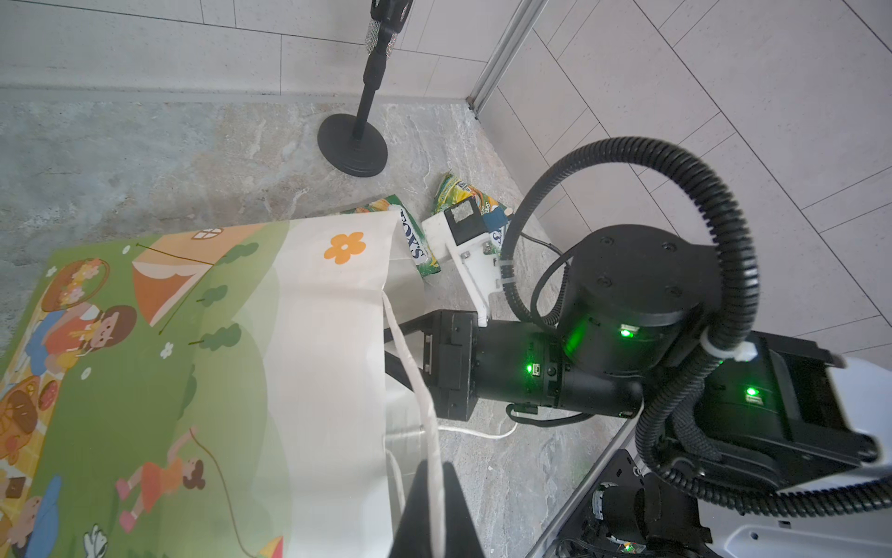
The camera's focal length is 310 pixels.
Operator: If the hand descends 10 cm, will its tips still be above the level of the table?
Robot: Yep.
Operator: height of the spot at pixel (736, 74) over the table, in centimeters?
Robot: 32.5
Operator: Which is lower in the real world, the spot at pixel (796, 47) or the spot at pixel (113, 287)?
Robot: spot at pixel (113, 287)
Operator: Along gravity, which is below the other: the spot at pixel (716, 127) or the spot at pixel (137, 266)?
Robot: spot at pixel (137, 266)
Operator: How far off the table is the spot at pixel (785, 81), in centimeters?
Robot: 35.4
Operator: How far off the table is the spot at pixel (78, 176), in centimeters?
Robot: 0.0
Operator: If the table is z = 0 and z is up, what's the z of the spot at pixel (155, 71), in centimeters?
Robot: 0.0
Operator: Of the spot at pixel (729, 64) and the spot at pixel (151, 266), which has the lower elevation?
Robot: spot at pixel (151, 266)
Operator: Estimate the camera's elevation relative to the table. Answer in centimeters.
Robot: 38.1
